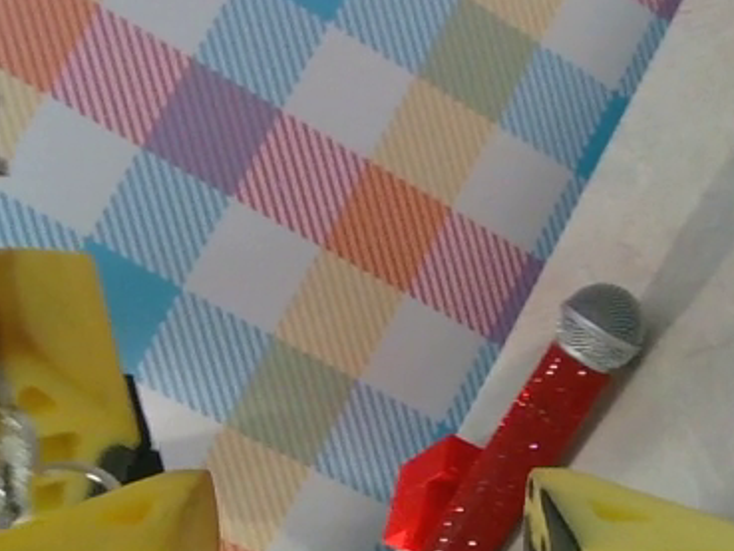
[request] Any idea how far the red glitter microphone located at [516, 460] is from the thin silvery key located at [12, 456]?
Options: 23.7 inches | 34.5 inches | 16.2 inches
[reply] 16.2 inches
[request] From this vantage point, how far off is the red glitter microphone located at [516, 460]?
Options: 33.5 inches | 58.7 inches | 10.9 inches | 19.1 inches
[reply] 19.1 inches
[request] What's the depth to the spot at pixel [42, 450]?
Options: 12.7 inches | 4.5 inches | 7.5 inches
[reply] 4.5 inches
